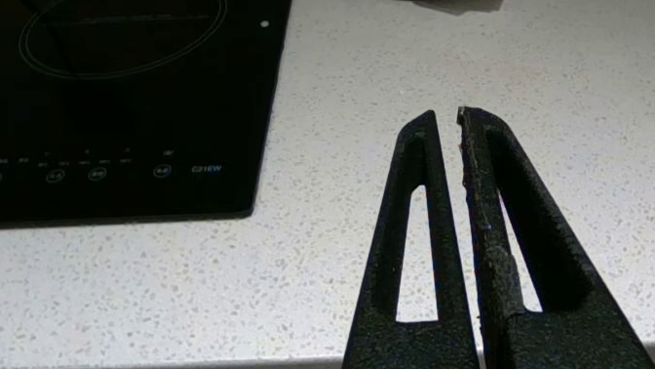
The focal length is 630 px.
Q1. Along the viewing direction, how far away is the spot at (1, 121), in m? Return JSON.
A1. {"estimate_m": 0.526}

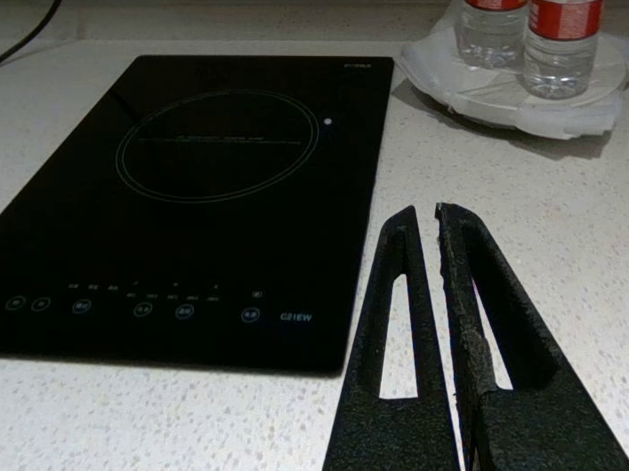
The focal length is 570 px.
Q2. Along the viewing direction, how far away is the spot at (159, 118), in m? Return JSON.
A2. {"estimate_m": 0.604}

